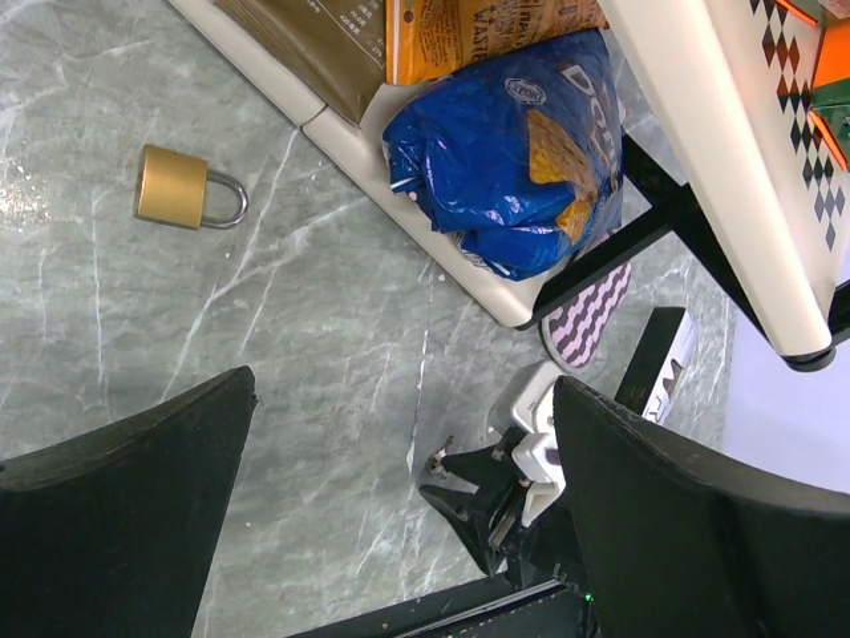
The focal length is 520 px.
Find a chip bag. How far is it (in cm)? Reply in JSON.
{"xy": [506, 152], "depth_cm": 29.6}
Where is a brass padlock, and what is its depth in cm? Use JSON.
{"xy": [173, 182], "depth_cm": 26.8}
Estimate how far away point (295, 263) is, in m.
0.33
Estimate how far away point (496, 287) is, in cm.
40.5
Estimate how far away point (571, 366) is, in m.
0.49
